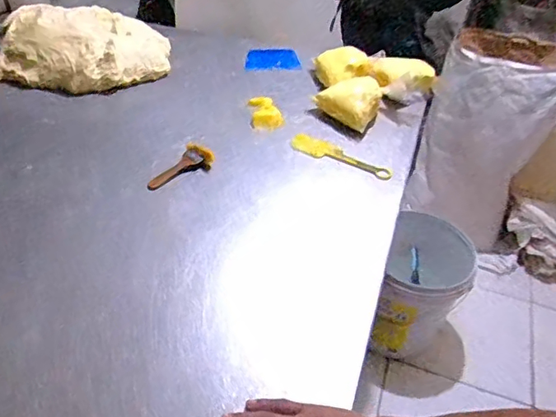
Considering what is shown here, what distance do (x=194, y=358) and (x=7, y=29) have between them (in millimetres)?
883

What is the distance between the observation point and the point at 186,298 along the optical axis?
0.733 m

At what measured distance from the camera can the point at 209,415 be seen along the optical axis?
61.7 cm

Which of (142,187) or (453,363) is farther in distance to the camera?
(453,363)

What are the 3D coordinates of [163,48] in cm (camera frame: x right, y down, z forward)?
(-25.9, -36.1, 115.1)

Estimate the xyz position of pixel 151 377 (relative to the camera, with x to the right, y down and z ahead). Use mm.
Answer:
(-161, 213, 642)

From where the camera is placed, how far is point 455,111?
1.726 m

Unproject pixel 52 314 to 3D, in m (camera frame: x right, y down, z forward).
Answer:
(-0.311, 0.147, 0.680)

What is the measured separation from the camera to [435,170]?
1.913m

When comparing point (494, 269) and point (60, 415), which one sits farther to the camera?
point (494, 269)

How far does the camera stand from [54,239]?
775mm

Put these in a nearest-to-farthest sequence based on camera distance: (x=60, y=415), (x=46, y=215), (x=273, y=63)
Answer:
1. (x=60, y=415)
2. (x=46, y=215)
3. (x=273, y=63)

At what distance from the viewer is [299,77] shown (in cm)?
112.0

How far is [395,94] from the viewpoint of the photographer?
42.70 inches

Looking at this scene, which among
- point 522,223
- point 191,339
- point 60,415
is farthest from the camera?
point 522,223

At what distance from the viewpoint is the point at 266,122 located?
1.039 meters

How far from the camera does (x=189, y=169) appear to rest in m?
0.926

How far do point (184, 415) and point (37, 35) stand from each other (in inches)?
34.17

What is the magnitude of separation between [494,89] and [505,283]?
649 millimetres

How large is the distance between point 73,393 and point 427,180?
5.192ft

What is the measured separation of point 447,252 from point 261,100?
754mm

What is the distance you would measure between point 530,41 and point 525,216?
51.7 centimetres
